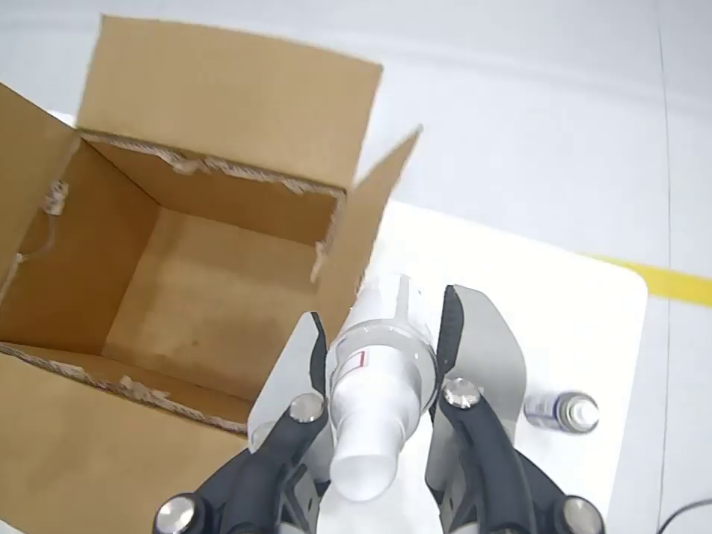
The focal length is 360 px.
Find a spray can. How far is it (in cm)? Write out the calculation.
Pixel: (574, 413)
Edges: (561, 393), (561, 430)
Apparent size = 430 - 393 = 37 px
Actual size: about 4.0 cm
Depth = focal length * actual size / apparent size = 360 * 4.0 / 37 = 38.9 cm
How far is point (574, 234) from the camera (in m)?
1.120
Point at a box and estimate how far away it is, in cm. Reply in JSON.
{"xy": [128, 267], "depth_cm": 45.8}
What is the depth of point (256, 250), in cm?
47.9
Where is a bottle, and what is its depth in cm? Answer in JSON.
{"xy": [384, 374], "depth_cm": 9.6}
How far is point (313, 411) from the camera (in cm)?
8.6
